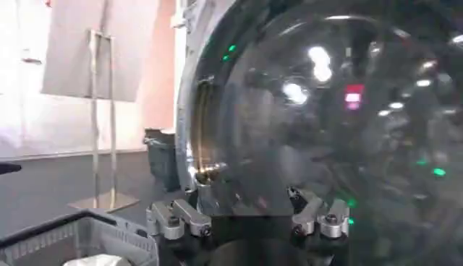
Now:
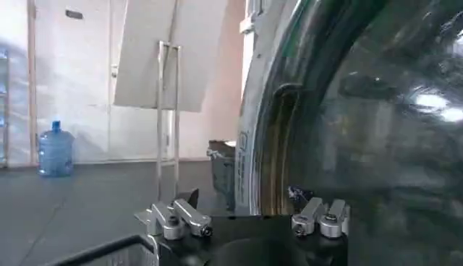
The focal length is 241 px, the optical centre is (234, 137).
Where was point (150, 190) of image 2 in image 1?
[82, 182]
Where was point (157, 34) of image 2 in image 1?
[88, 22]
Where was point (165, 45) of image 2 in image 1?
[97, 34]
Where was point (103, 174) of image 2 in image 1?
[20, 171]
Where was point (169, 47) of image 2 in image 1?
[101, 37]
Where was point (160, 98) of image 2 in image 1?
[94, 88]
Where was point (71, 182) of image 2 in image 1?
out of view
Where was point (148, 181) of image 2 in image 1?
[78, 174]
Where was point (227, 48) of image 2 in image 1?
[158, 38]
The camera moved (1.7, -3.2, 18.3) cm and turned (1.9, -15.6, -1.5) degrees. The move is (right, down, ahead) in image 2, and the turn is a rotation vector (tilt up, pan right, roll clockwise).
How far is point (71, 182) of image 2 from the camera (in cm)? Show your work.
Same point in image 1: out of view, so can't triangulate
Depth by eye ≈ 205.5 cm
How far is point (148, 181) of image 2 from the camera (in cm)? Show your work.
Same point in image 1: (78, 174)
Lens distortion: small
With the camera's turn undone = (78, 174) rotated by (-1.9, 15.6, 1.5) degrees = (157, 174)
Parallax in x = 157 − 148 = 9 px, too small to triangulate
Depth by eye ≈ 224.8 cm
